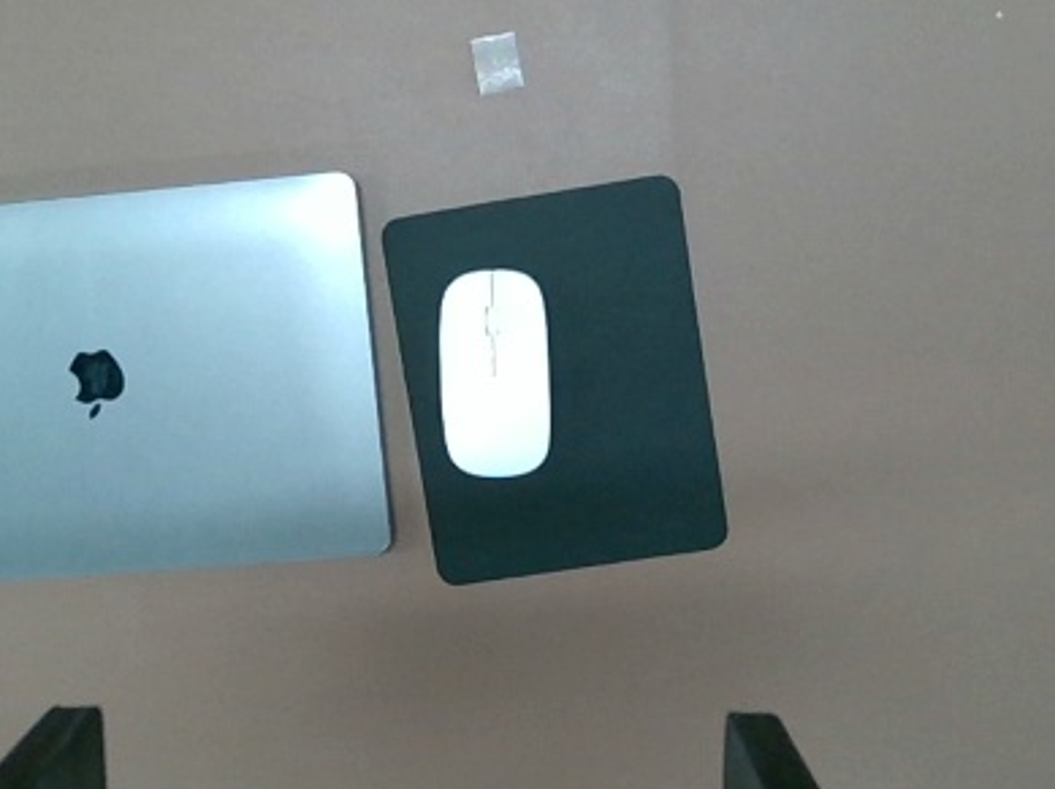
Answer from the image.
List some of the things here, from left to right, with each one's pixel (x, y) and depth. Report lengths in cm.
- white computer mouse: [494, 361]; 56.6 cm
- black mouse pad: [630, 473]; 57.7 cm

